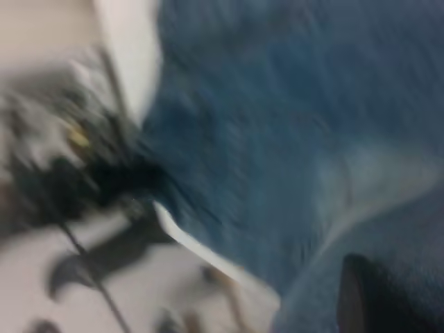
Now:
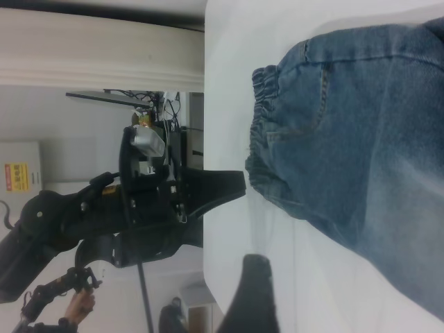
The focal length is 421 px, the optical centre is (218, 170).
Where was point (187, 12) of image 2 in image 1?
out of view
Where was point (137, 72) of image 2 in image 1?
[36, 39]
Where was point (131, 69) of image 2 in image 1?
[29, 36]
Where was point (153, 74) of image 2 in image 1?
[54, 38]
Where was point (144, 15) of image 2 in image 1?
out of view
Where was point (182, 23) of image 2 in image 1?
out of view
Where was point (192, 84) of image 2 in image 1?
[99, 43]
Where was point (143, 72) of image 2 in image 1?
[43, 38]
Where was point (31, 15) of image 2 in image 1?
out of view
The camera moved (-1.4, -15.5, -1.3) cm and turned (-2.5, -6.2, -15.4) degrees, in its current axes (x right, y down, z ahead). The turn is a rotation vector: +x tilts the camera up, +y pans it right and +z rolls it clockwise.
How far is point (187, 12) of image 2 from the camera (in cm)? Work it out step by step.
In image 1: out of view, so can't triangulate
Estimated depth ~ 84.7 cm
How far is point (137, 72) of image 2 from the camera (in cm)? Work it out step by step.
In image 1: (36, 39)
Lens distortion: small
Without the rotation = (36, 39) rotated by (2.5, 6.2, 15.4) degrees = (127, -13)
Shift in y = -13 - 72 = -85 px
Pixels from centre = -13 - 170 = -183 px
Depth = (focal length * move down - pixels from centre * move ahead) / shift = (421 * (-15.5) - (-183) * (-1.3)) / (-85) = (-6525.5 - 237.9) / (-85) = -6763.4 / (-85) = 79.6 cm
